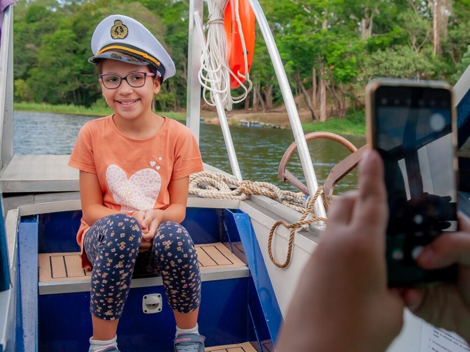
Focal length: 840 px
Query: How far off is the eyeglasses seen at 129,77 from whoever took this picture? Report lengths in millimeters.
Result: 1787 millimeters
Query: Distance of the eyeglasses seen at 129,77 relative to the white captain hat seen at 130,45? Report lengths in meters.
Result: 0.070 meters
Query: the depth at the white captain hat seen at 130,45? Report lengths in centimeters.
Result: 178.2 centimeters
